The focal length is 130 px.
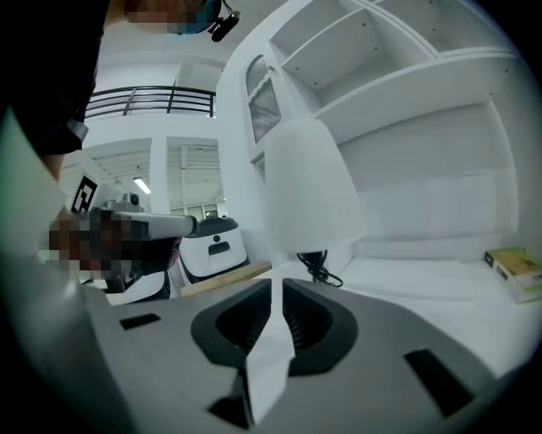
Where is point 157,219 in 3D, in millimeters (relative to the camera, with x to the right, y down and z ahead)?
(-131, 5, 117)

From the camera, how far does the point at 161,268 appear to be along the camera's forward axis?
144mm

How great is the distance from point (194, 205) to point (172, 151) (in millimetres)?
2400

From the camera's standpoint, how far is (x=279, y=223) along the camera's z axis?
0.161 metres

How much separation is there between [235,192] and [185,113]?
206.4 centimetres

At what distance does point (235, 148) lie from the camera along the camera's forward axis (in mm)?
1289

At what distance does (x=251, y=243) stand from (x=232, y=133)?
50.26 inches

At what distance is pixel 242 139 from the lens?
1143mm

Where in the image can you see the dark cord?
(319, 267)

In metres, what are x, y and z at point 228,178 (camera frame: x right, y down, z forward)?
(-0.572, -0.472, 1.571)

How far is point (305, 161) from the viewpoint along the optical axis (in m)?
0.142

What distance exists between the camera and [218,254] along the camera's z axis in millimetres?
918

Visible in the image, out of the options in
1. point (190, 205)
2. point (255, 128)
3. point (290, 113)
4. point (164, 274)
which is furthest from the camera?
point (190, 205)

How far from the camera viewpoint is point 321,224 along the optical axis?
13.1 cm

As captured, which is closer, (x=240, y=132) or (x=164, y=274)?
(x=164, y=274)

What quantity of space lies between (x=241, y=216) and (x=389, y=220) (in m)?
1.253

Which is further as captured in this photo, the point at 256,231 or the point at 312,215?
the point at 256,231

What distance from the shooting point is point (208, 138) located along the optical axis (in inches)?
67.27
